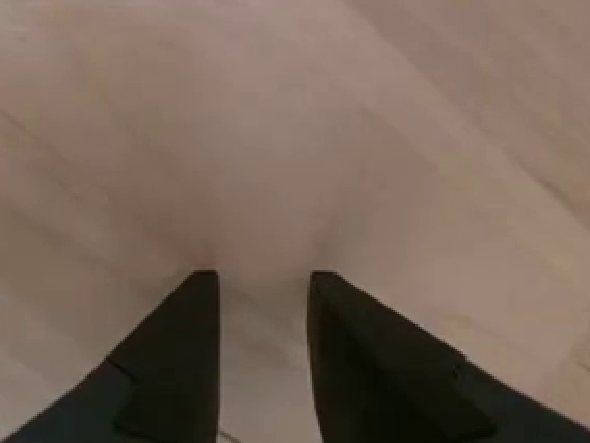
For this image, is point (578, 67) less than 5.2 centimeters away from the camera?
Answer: no
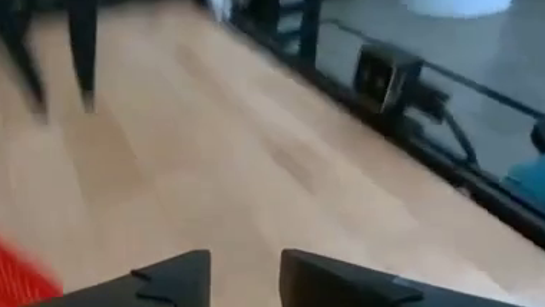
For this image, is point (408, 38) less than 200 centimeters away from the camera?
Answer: no
